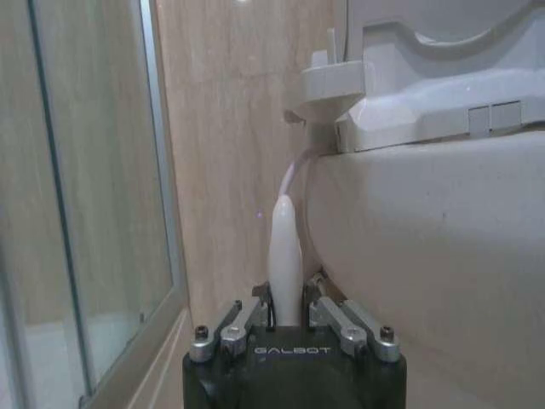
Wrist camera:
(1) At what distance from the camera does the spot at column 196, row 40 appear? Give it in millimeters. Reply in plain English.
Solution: Around 680mm.
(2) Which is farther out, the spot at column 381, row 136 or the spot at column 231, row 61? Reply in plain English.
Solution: It would be the spot at column 231, row 61.
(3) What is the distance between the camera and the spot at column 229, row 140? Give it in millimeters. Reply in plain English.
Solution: Its depth is about 711mm.
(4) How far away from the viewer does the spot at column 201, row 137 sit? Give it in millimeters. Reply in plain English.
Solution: 708mm, roughly.
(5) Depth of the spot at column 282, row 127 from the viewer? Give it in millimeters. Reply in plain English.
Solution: Roughly 709mm from the viewpoint.
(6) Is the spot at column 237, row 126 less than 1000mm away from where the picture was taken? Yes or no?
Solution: yes
